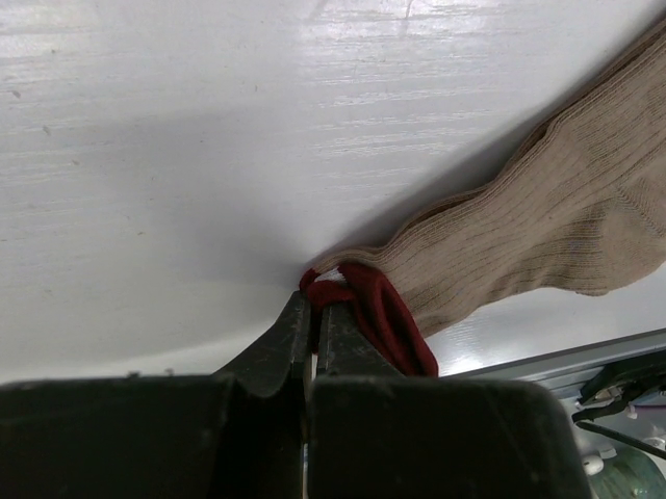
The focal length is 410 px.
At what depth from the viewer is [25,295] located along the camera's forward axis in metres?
0.12

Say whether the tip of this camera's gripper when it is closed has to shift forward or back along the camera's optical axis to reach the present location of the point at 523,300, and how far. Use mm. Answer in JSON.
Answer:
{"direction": "forward", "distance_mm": 50}

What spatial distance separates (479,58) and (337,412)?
0.10m

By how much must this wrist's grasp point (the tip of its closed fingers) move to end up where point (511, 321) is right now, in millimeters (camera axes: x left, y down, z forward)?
(-99, 19, 65)

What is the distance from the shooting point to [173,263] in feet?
0.41

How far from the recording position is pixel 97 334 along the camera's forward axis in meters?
0.14

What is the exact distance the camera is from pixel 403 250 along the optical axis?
0.14 meters

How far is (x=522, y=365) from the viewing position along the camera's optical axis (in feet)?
0.89

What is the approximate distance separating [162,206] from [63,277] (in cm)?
4.1

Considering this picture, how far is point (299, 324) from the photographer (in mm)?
107

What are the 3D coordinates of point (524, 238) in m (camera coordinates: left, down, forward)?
(-0.068, -0.006, 0.146)

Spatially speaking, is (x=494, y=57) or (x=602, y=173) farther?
(x=602, y=173)

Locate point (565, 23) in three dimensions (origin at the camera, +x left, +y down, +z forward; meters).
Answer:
(-0.055, -0.055, 0.096)

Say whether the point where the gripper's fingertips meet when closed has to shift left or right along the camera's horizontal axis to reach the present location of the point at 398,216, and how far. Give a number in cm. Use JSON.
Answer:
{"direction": "right", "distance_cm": 2.6}

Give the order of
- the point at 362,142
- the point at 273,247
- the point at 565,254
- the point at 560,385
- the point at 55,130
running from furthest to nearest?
the point at 560,385 → the point at 565,254 → the point at 273,247 → the point at 362,142 → the point at 55,130

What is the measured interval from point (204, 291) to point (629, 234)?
0.16 metres

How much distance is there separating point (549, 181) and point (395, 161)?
0.05 meters

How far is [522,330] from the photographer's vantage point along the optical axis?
8.92 inches

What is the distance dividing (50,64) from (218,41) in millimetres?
32

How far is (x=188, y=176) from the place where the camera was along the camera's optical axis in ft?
0.34

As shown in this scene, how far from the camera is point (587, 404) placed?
0.36 m

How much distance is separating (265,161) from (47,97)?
0.05 m

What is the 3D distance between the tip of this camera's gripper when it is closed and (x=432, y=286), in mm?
43

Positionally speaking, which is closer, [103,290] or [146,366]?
[103,290]

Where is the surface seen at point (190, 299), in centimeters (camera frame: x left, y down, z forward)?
(5.0, 1.5, 14.0)

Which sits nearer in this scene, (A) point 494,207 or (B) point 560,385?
(A) point 494,207

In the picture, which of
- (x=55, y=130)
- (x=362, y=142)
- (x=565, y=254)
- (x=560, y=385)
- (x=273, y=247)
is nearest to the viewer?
(x=55, y=130)
